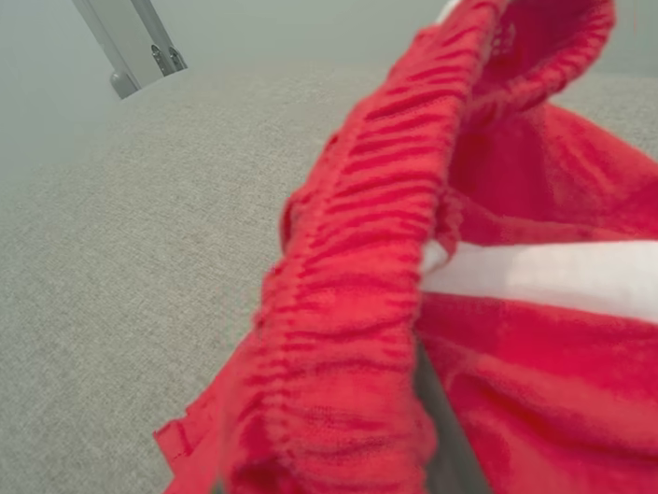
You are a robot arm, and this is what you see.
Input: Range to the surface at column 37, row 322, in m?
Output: 0.258
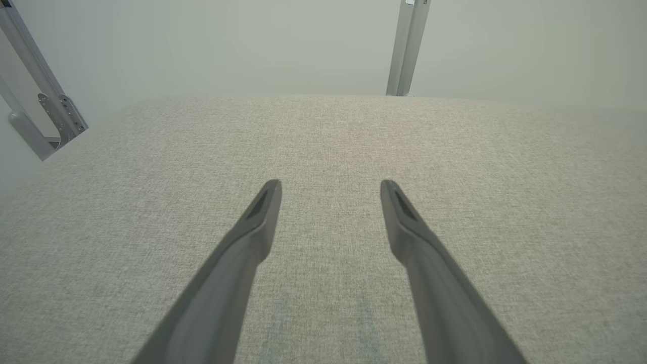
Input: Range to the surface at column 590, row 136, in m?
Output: 0.303
